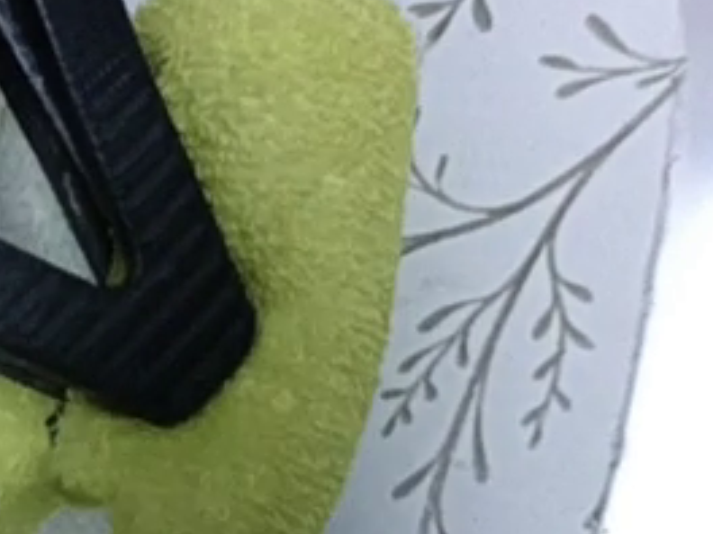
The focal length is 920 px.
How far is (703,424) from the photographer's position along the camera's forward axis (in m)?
0.114

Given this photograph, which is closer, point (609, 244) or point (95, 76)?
point (95, 76)

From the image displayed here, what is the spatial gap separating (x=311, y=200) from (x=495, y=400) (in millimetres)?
33

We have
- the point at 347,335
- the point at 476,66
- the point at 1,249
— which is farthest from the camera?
the point at 476,66

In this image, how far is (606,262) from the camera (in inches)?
4.45

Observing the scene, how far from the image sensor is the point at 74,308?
87 mm

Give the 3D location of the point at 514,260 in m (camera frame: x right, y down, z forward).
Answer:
(0.020, -0.001, 0.116)

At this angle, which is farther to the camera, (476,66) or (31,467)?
(476,66)

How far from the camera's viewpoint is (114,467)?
0.096m

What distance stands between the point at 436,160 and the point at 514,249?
0.053 feet

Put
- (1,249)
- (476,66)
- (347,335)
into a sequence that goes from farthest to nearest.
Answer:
(476,66), (347,335), (1,249)

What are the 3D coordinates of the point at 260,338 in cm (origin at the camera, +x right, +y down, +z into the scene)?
(-1.1, 0.8, 10.1)

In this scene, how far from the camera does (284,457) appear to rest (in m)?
0.098

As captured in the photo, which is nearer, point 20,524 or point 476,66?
point 20,524

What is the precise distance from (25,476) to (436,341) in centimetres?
5.3

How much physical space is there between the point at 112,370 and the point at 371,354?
3.1 cm

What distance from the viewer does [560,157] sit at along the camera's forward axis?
0.119 metres

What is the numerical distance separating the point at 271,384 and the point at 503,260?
0.035m

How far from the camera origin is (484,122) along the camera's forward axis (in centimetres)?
12.3

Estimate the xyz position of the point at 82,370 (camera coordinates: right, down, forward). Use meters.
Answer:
(-0.027, 0.010, 0.088)

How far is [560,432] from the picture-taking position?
0.107 meters

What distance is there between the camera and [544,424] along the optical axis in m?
0.108

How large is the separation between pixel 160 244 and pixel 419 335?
3.7 cm
